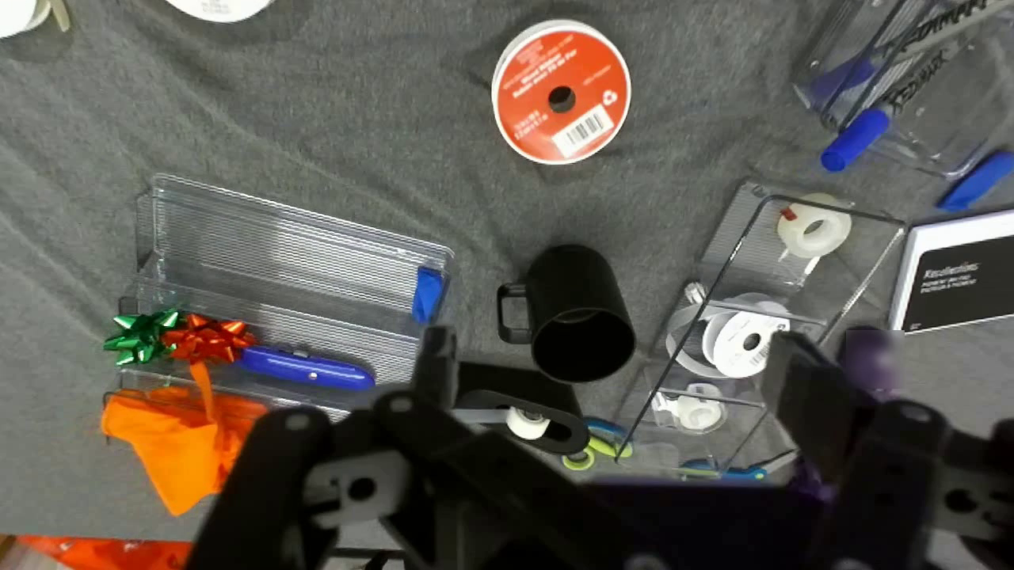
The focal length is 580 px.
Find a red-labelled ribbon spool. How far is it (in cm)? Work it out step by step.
Location: (560, 127)
Endpoints: (491, 92), (630, 92)
Size in pixels = 630 - 491 = 139 px
Physical size ≈ 10.1 cm
Distance = focal length * physical size / size in pixels = 580 * 10.1 / 139 = 42.1 cm
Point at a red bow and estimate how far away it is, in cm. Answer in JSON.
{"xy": [208, 339], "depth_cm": 48.7}
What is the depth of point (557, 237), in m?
0.523
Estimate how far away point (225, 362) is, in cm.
51.1
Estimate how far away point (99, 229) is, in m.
0.499
